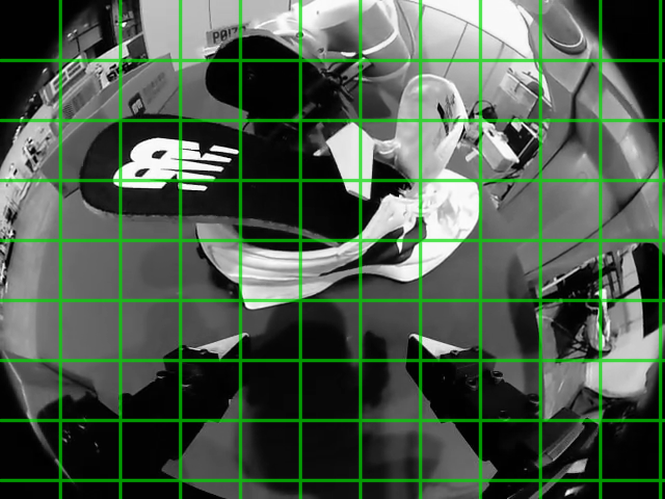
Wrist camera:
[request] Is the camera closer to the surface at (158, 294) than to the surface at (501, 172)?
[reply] yes
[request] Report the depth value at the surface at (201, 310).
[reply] roughly 0.184m
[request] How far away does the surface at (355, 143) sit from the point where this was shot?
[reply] roughly 0.105m
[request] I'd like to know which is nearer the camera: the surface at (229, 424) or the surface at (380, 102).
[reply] the surface at (229, 424)
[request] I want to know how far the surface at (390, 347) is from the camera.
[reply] roughly 0.189m
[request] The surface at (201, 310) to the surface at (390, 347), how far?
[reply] roughly 0.187m
